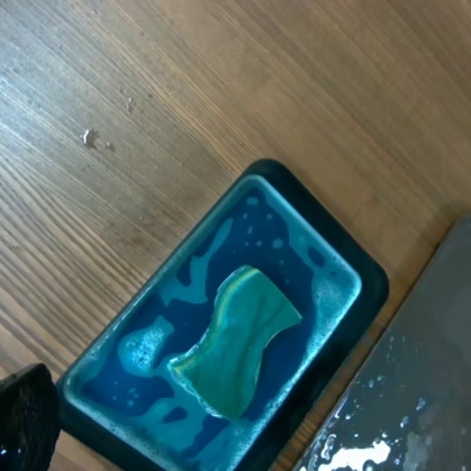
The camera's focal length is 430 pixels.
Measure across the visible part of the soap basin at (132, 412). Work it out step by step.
True span: about 19.4 cm
Edges: (152, 277), (304, 413)
Span in pixels = sqrt((304 - 152)^2 + (413 - 277)^2) = 204 px
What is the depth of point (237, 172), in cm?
40.4
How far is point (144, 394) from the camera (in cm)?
36.0
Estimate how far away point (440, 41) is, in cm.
50.6
